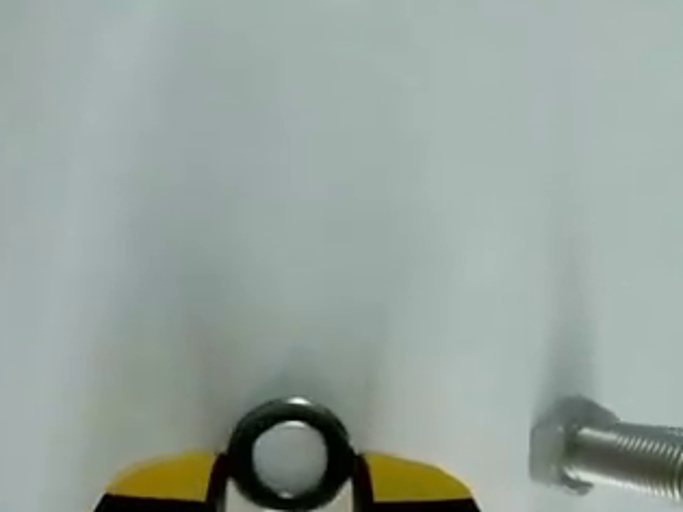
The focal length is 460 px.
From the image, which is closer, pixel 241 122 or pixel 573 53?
pixel 241 122

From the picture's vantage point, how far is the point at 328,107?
0.147m

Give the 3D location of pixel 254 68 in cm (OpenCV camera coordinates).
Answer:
(-2.8, -6.4, 14.7)

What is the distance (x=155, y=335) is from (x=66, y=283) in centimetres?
3.3

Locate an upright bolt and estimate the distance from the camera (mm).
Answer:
[634, 461], 91 mm

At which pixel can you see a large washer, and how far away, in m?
(287, 456), 0.121 m

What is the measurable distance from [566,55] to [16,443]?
254 millimetres

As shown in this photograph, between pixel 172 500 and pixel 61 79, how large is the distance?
146mm

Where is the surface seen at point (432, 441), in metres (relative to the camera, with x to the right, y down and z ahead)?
(0.028, 0.054, 0.127)

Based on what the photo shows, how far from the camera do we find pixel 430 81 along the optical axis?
0.508 feet

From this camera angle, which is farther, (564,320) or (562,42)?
(562,42)

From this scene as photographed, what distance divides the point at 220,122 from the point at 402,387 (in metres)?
0.099

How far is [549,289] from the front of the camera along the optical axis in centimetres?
14.3

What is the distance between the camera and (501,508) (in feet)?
0.412

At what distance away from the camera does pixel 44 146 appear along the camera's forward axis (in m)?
0.130

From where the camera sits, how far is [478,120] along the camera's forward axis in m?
0.154

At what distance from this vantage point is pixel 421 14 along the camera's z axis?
6.39 inches

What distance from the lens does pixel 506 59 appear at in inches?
6.42
